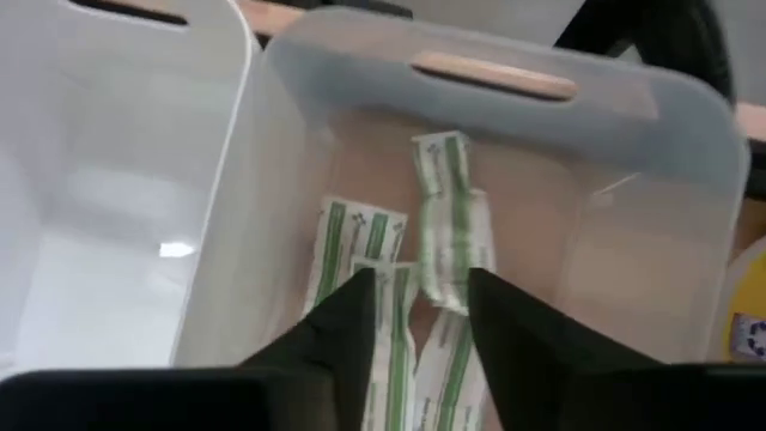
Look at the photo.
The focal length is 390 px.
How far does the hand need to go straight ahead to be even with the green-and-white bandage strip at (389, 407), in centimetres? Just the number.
4.0

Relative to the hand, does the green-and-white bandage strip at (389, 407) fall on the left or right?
left

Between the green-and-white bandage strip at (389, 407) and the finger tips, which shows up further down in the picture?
the green-and-white bandage strip at (389, 407)

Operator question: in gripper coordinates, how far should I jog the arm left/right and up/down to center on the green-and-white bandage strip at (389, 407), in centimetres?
left by 1.2 / down by 8.8

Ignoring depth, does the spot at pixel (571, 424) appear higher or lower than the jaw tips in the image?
lower

